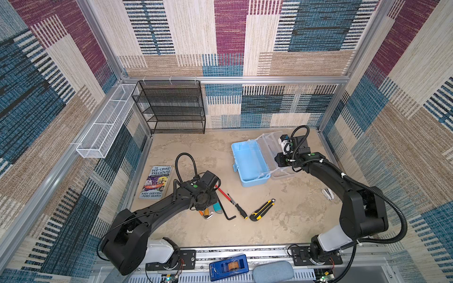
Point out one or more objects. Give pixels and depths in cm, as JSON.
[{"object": "blue plastic tool box", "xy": [250, 163], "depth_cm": 104.8}, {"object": "teal utility knife", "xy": [217, 208], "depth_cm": 88.6}, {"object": "yellow black utility knife", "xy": [257, 214], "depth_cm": 85.7}, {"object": "black hex key", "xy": [228, 218], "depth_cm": 85.6}, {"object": "colourful paperback book", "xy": [155, 187], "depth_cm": 94.1}, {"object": "black handled screwdriver", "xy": [243, 213], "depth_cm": 85.2}]
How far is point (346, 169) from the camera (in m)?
1.021
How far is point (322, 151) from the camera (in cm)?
111.8
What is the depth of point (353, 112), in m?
0.947
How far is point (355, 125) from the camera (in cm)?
93.5
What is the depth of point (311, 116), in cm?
120.5
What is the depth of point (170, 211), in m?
0.516
